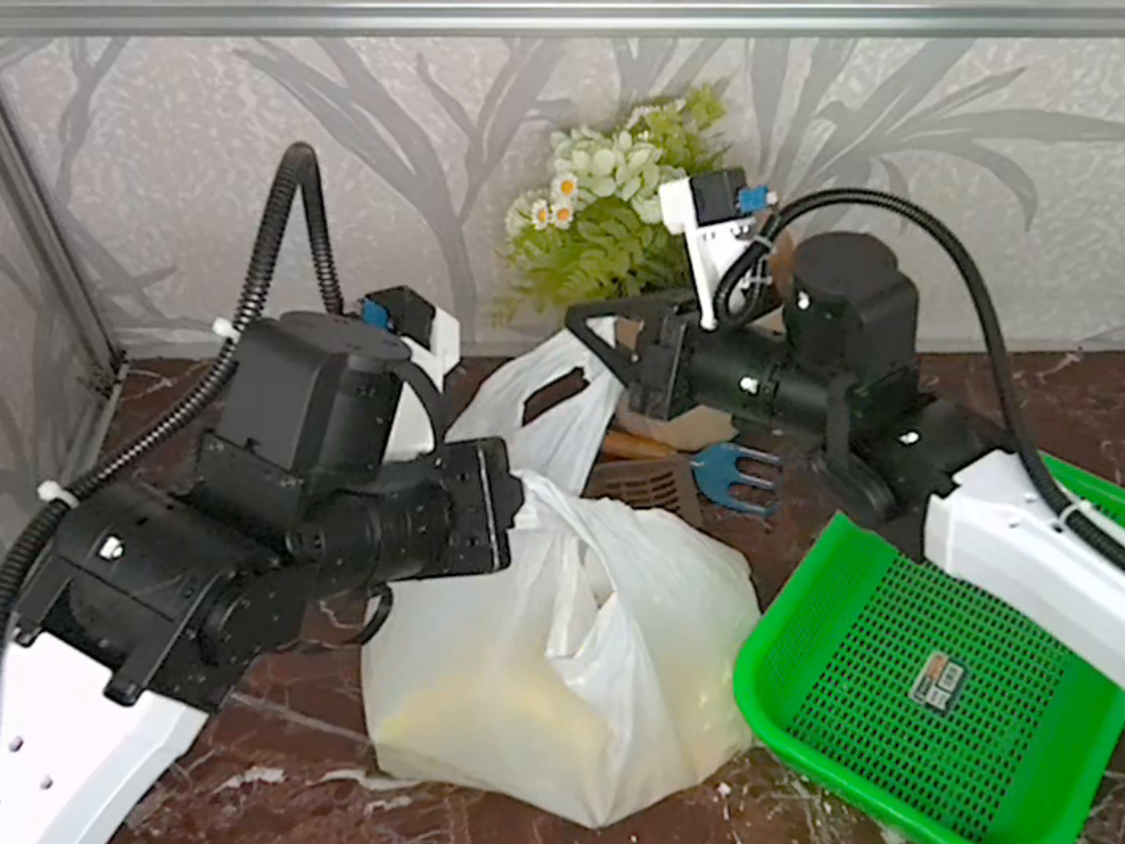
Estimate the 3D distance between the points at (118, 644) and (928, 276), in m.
0.980
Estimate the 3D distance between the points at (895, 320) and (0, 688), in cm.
44.3
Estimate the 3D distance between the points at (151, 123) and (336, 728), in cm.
56.6
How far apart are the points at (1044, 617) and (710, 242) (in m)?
0.285
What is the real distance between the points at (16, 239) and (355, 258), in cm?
31.4
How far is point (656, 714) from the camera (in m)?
0.823
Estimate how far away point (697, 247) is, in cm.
69.3
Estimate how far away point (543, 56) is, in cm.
101.9
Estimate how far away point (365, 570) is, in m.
0.526
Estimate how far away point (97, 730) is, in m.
0.409
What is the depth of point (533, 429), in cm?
77.2
